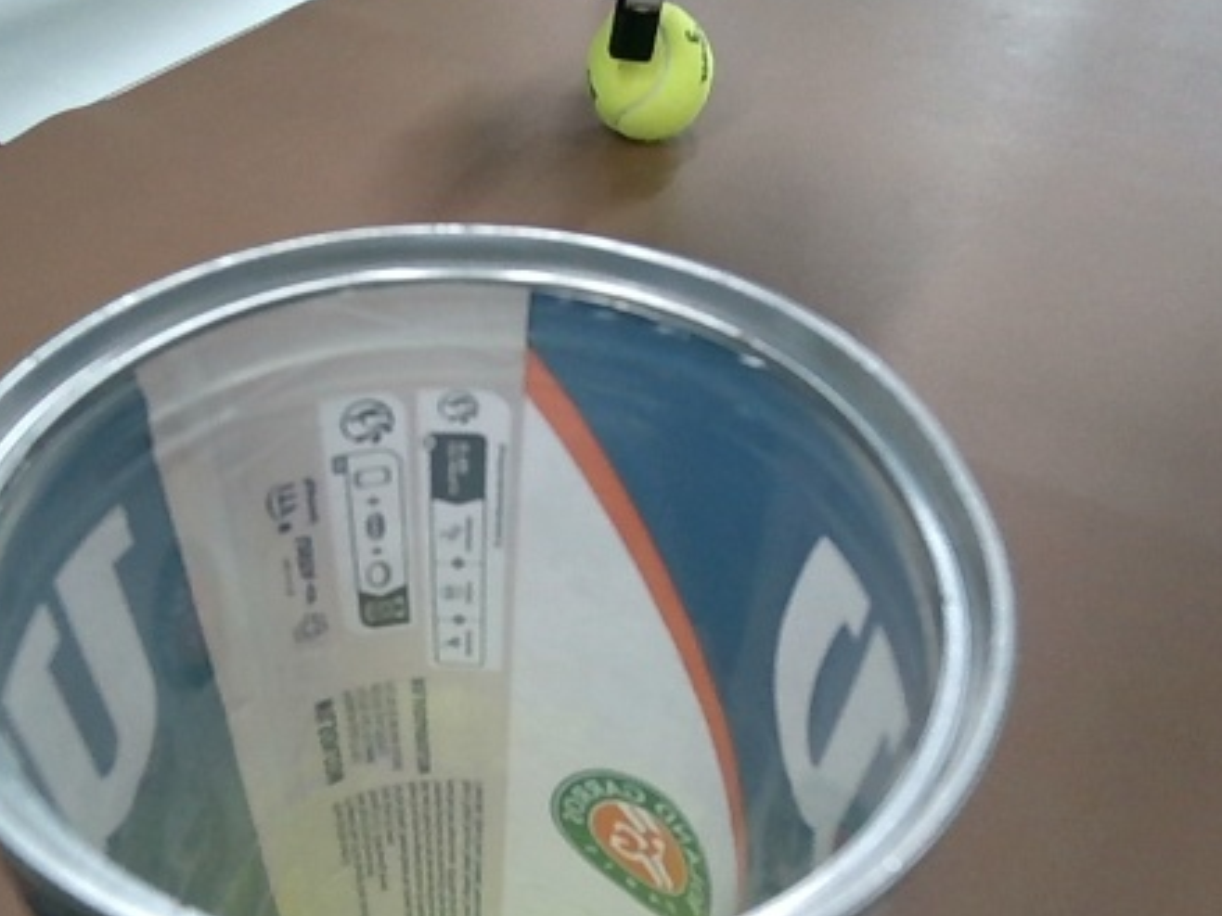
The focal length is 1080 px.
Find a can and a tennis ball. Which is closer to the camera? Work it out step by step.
Can: pixel (455, 644), depth ≈ 17.2 cm
Tennis ball: pixel (644, 101), depth ≈ 56.2 cm
Comparison: 17.2 < 56.2
Closer to the camera: can
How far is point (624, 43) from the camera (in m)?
0.549
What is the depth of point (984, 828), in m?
0.310
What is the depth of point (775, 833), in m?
0.159
